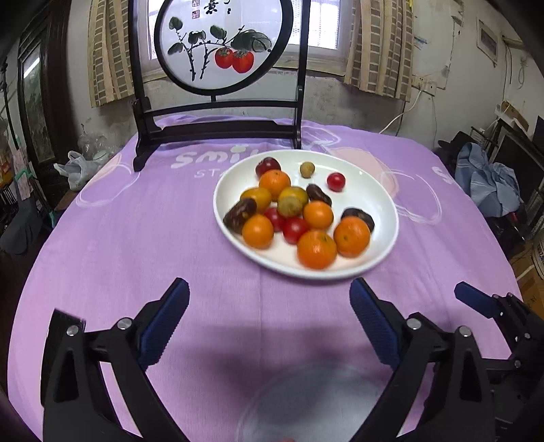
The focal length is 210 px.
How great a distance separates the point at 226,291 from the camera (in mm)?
210

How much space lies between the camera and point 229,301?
20.2 centimetres

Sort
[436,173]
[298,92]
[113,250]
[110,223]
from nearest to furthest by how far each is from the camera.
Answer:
[113,250], [110,223], [298,92], [436,173]

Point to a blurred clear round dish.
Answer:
[306, 401]

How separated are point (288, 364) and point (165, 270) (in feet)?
0.558

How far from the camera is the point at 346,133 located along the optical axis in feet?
1.570

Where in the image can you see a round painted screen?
(223, 44)

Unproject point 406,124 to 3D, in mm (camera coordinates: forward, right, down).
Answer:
(889, 770, -560)

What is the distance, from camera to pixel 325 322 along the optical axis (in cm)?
18.9

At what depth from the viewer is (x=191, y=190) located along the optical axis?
32.0 centimetres

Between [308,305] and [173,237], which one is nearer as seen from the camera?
[308,305]

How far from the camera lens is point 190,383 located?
0.460 ft

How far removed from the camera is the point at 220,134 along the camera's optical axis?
16.07 inches

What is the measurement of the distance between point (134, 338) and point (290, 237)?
0.195 m

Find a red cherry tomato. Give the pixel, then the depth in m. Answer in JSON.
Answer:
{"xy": [336, 181], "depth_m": 0.310}

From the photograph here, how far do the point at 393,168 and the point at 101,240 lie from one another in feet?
1.829

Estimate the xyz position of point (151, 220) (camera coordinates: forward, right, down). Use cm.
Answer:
(27.4, -17.2, -0.5)

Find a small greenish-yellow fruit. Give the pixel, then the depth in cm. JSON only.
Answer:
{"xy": [306, 168], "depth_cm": 33.3}

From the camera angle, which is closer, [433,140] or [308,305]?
[308,305]

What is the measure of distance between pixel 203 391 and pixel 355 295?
157 mm

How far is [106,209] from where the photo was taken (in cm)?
28.3

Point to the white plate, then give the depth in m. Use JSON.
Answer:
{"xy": [380, 201], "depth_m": 0.287}
